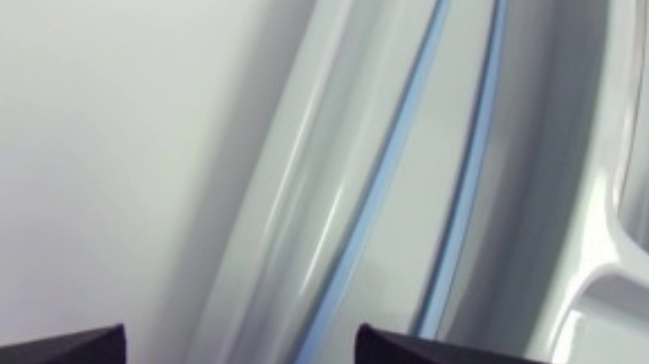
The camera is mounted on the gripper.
Report the depth value at the point at 72,115. In centimetres, please.
~17.9 cm
Report the depth value at the point at 515,232. In centimetres, please.
~15.8 cm
Report the depth value at the point at 308,46. In centimetres, please.
~13.2 cm
Report the depth value at the point at 151,113. In centimetres, please.
~17.8 cm
